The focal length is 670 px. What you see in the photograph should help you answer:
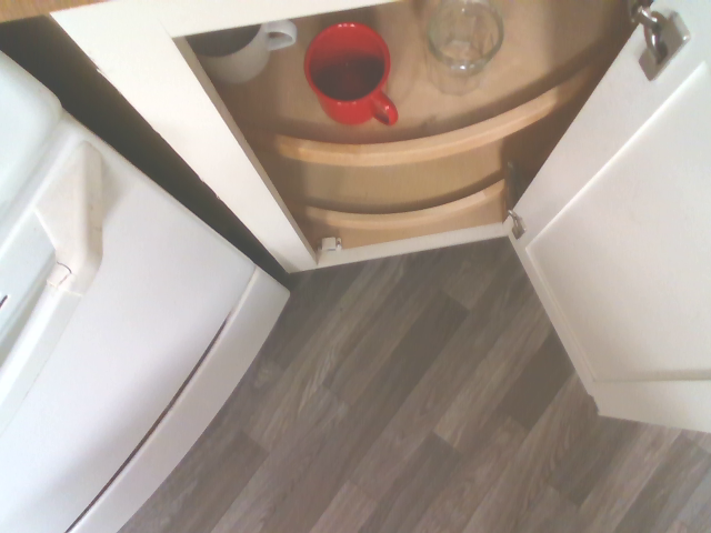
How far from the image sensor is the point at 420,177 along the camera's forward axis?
0.984 metres

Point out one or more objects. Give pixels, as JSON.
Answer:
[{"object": "red mug", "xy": [349, 72]}, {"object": "clear glass", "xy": [462, 33]}]
